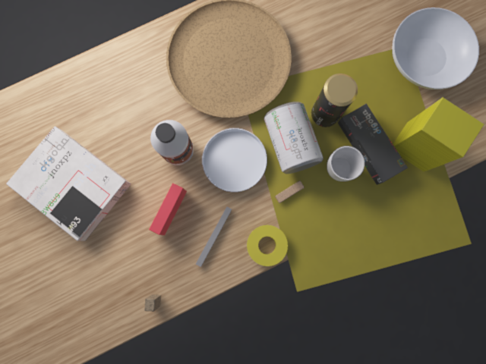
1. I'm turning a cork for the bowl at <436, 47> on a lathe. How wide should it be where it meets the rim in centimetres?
15.1
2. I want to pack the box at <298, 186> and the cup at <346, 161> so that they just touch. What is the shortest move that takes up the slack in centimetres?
5.0
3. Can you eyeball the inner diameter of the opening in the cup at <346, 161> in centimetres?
5.5
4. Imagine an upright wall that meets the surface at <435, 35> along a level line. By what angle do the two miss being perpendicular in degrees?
26
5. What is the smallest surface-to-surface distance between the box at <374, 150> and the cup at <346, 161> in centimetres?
1.6
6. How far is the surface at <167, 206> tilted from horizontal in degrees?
1
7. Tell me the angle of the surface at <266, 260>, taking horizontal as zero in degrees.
0
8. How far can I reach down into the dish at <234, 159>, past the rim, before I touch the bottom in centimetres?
1.4
